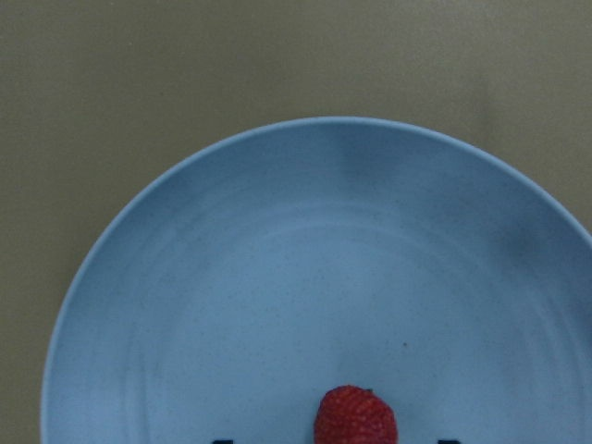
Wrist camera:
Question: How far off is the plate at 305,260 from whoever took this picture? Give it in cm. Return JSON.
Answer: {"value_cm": 18.2}

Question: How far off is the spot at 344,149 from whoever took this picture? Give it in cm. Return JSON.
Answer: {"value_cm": 16.8}

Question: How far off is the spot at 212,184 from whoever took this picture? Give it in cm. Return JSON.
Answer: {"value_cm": 17.1}

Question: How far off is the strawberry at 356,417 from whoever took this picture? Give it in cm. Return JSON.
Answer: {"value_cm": 17.0}

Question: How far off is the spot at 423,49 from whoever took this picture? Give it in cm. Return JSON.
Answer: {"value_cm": 18.7}

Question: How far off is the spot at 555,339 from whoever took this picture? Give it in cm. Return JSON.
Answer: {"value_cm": 16.4}

